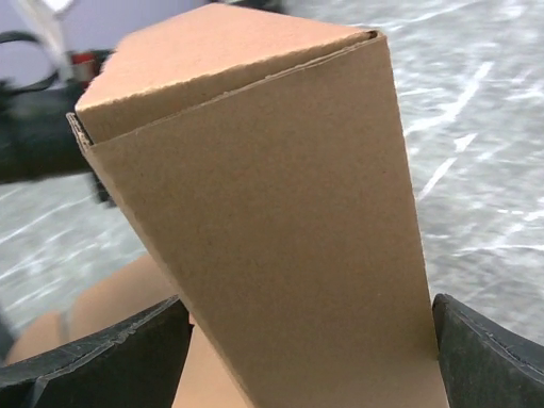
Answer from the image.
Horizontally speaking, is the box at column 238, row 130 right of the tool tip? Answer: no
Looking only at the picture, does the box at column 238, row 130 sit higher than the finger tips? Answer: yes
